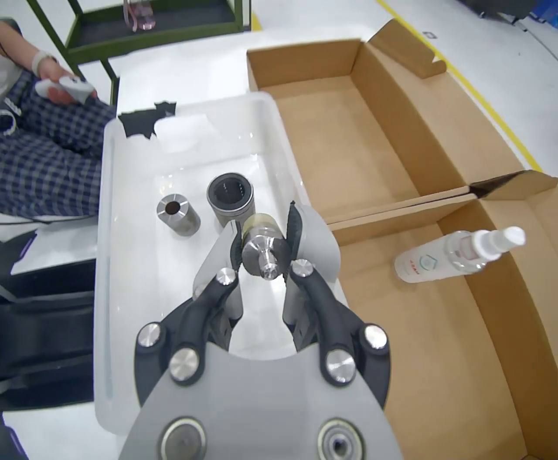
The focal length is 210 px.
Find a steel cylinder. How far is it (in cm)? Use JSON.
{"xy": [178, 214], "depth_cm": 24.0}
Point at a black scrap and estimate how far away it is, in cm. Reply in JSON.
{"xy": [146, 120], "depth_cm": 23.8}
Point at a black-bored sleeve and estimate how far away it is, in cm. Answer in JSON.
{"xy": [230, 197], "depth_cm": 26.4}
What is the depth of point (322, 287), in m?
0.081
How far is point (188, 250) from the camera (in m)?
0.276
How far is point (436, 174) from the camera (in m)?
0.273
